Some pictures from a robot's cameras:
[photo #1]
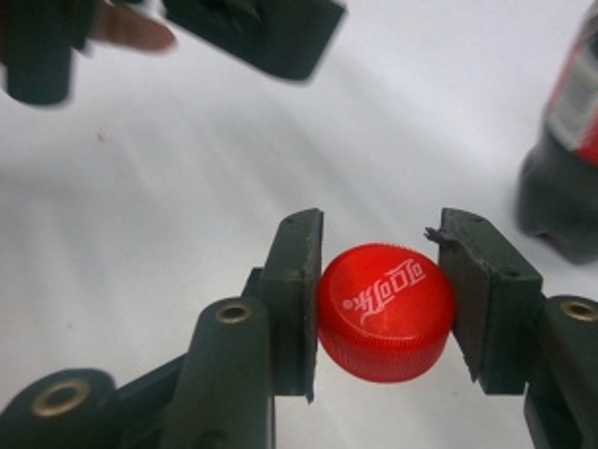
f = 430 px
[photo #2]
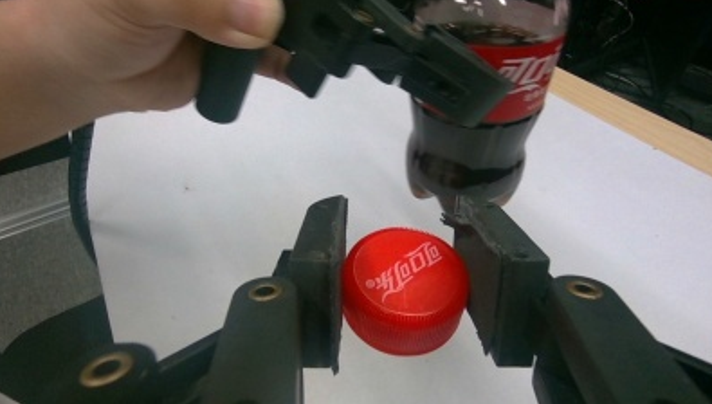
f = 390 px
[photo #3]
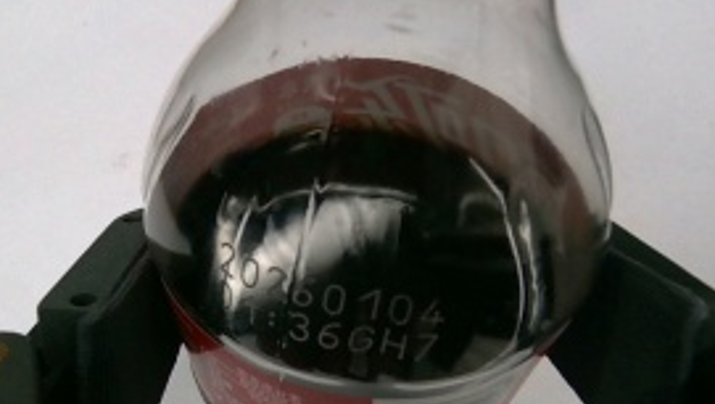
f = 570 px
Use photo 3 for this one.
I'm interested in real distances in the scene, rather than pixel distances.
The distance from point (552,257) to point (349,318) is 0.03 meters.
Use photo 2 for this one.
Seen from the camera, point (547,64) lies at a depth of 0.15 meters.
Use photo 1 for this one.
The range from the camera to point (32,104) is 0.18 meters.
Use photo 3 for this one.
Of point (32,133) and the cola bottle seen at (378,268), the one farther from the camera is point (32,133).
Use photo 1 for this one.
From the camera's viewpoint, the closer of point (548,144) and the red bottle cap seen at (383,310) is the red bottle cap seen at (383,310).
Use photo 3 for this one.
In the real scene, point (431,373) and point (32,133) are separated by 0.27 meters, point to point.
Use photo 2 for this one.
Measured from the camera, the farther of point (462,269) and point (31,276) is point (31,276).
